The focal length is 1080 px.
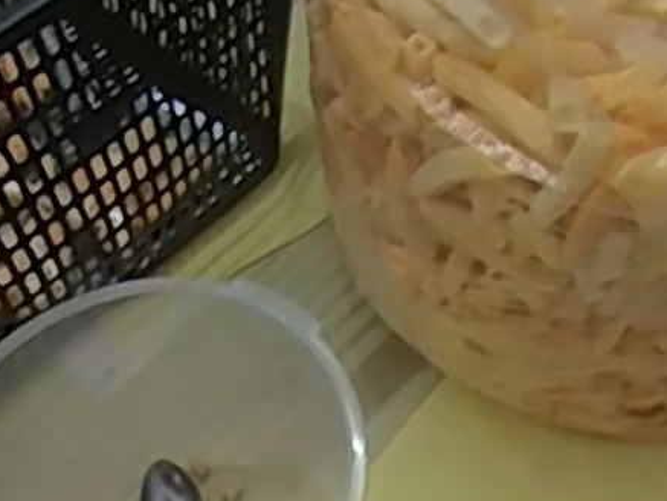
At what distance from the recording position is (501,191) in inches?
17.51

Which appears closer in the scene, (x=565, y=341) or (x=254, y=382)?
(x=565, y=341)

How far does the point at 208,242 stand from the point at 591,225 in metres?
0.46

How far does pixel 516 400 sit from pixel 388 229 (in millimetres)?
177

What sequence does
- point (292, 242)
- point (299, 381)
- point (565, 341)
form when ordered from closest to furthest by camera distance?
point (565, 341)
point (299, 381)
point (292, 242)

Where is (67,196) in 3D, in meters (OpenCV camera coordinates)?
(-0.159, -0.033, 0.665)

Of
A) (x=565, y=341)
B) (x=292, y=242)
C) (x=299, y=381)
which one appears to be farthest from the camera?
(x=292, y=242)

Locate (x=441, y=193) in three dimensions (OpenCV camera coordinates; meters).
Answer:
(0.049, -0.026, 0.482)

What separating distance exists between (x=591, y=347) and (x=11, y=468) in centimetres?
40.2

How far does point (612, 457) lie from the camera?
69.3cm

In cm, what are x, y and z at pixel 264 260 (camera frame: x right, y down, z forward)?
(-5.0, 0.7, 81.8)

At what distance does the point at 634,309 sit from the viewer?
1.747ft

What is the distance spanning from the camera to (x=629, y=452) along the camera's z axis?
2.270 ft

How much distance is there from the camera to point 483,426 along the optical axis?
0.72m

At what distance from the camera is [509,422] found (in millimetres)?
716

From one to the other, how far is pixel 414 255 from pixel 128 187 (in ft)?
0.80

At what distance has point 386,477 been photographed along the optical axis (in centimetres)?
70.1

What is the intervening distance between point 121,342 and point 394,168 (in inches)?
14.08

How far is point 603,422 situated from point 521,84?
0.968 ft

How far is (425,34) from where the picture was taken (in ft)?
1.50

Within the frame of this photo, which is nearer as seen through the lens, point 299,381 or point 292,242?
point 299,381

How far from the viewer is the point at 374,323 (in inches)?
30.69
